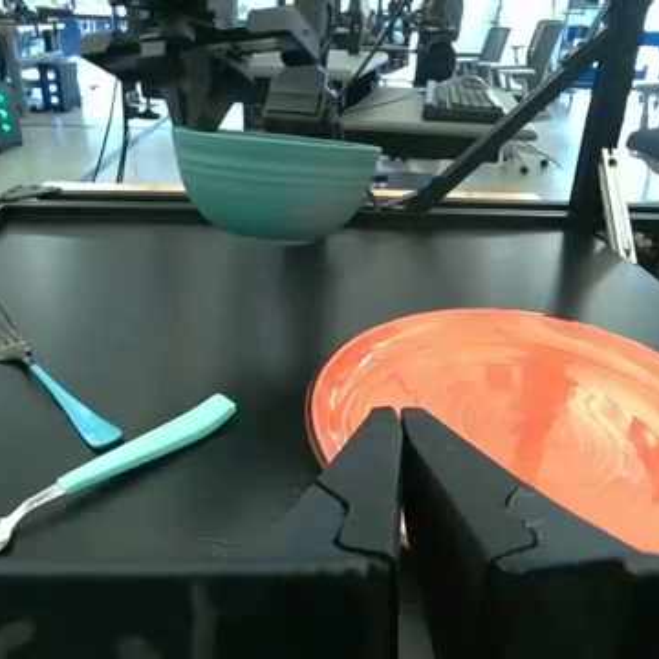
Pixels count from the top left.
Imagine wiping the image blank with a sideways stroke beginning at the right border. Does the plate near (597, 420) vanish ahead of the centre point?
Yes
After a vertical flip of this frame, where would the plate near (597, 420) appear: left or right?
Right
